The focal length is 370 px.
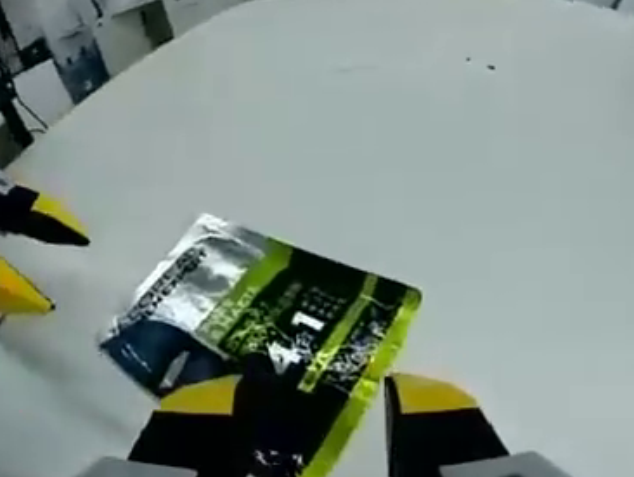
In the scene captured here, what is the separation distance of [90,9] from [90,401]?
4023mm

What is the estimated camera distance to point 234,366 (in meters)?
0.166

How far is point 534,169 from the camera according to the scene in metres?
0.222

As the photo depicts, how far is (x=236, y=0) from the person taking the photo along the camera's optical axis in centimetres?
213.9

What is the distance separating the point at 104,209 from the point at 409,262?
263mm

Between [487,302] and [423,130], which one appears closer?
[487,302]

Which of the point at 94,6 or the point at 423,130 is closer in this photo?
the point at 423,130

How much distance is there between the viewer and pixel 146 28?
288.5 cm

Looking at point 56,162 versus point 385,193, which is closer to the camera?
point 385,193

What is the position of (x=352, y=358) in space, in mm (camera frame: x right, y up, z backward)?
(16, -55, -161)

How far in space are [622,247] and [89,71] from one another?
4.110m

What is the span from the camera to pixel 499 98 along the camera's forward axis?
0.294 m

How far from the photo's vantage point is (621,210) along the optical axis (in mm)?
181

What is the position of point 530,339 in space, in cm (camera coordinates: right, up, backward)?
(10.0, -4.9, -14.7)

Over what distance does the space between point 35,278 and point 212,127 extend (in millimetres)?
226

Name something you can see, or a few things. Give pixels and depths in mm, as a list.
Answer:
- flat sachet [264,337]: 175 mm

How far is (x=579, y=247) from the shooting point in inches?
6.80

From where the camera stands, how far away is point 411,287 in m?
0.181
